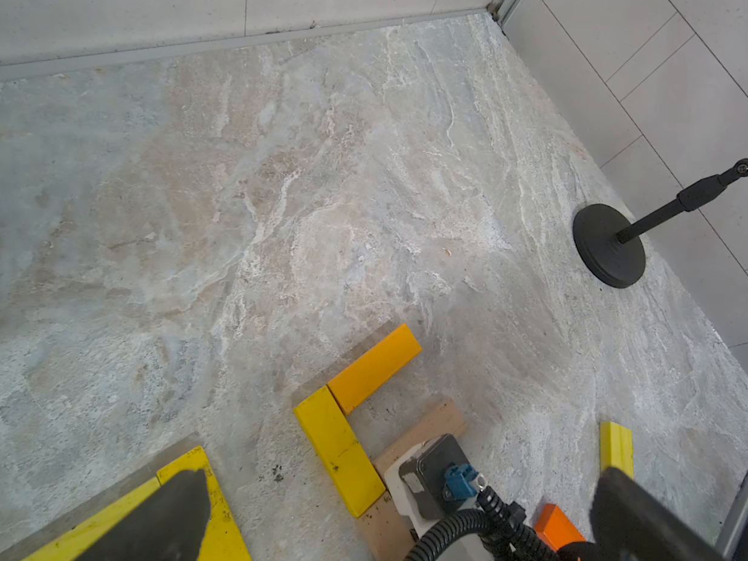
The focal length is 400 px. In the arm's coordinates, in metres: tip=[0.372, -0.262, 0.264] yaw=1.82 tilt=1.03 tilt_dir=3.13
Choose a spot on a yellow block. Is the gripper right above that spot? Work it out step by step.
Yellow block: at (357, 482)
Where the gripper would land: (269, 489)
Error right in the image: about 0.064 m
Error up in the image: about 0.004 m
Image right, in the arm's axes = (cos(yaw), sin(yaw)) = (cos(1.82), sin(1.82)) = (-0.247, 0.969)
Image up, in the arm's axes = (-sin(yaw), cos(yaw)) = (-0.969, -0.247)
Move = error right * image right + error up * image up = 0.064 * (-0.247, 0.969) + 0.004 * (-0.969, -0.247) = (-0.020, 0.061) m
Goal = tip + move = (0.372, -0.262) + (-0.020, 0.061) = (0.352, -0.201) m
Distance to move = sqrt((-0.020)^2 + 0.061^2) = 0.064 m
Lined up (within 0.02 m)? 0.064 >= 0.02, so no
